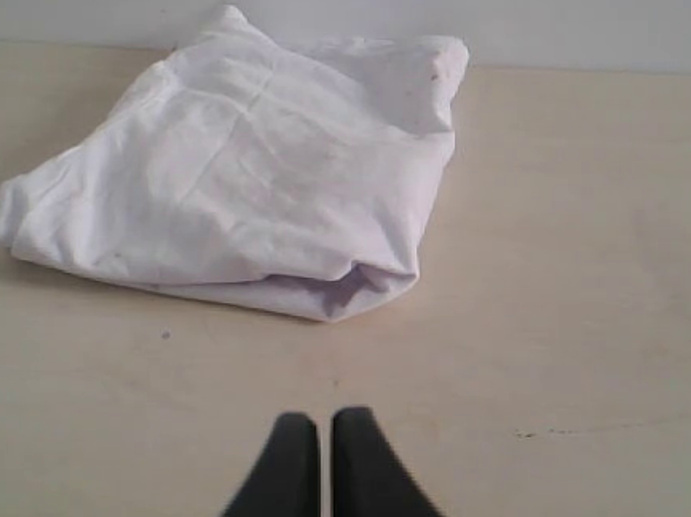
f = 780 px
> Verify: point (x=514, y=500) has smaller depth from the camera than point (x=477, y=219).
Yes
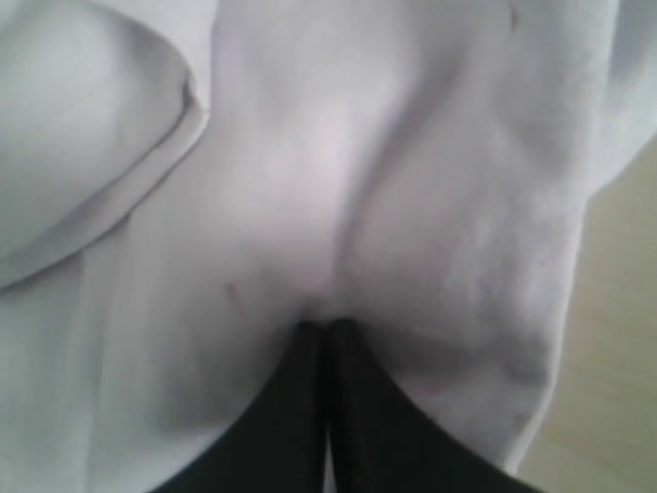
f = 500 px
> Verify: point (x=71, y=414) has smaller depth from the camera than point (x=321, y=368).
No
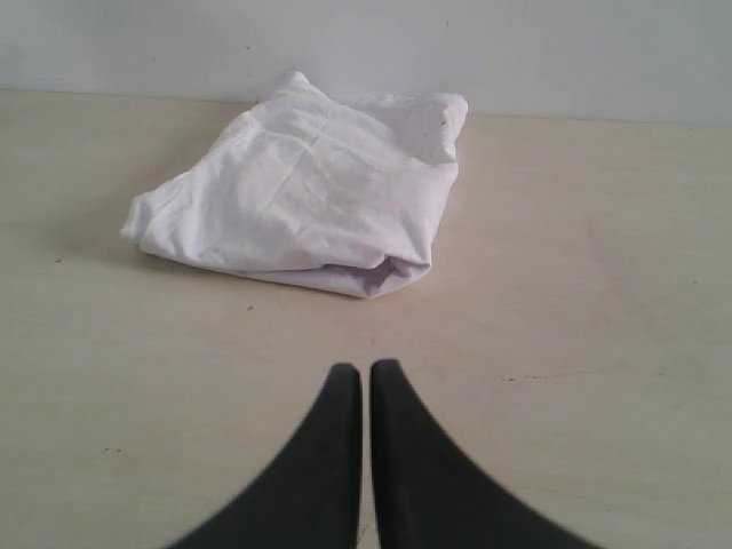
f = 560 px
> Verify: point (x=476, y=143) has smaller depth from the camera than point (x=296, y=235).
No
